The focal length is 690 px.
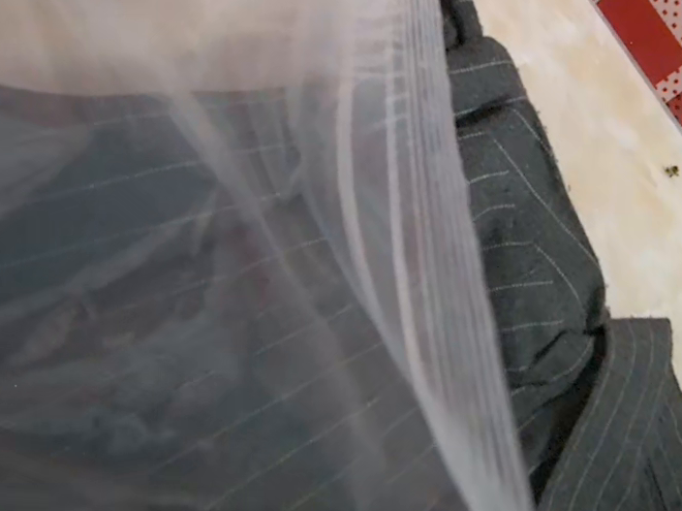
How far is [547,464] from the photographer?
20.6cm

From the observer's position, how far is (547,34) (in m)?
0.319

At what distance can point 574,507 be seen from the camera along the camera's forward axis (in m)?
0.200

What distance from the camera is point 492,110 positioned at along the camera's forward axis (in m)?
0.232

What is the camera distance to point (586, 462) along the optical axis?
20.4cm

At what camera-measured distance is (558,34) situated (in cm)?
32.3

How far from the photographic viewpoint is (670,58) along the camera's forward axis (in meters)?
0.409

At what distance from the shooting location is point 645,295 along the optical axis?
28.7 cm
